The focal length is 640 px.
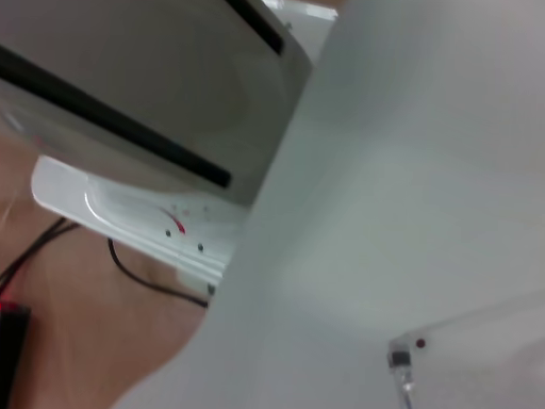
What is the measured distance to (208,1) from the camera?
1.709 ft

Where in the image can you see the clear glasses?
(504, 363)

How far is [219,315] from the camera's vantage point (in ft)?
0.838

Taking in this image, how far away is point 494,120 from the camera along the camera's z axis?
231mm

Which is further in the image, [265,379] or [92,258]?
[92,258]

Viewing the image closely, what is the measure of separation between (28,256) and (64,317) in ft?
0.478

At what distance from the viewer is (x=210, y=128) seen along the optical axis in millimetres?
587

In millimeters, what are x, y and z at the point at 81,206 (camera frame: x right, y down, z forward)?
(-267, 2, 917)

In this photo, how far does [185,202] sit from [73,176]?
23.5cm

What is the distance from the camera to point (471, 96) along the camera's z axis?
0.775 feet

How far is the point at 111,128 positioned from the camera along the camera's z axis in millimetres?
490

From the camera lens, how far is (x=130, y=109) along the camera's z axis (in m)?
0.499

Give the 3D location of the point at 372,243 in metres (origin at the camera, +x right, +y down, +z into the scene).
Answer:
(0.037, 0.015, 0.240)

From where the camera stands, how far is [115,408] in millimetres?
266

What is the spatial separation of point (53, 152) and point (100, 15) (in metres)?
0.167

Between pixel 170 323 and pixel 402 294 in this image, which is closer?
pixel 402 294

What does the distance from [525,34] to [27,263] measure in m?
1.132

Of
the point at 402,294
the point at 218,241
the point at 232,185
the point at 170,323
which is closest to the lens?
the point at 402,294
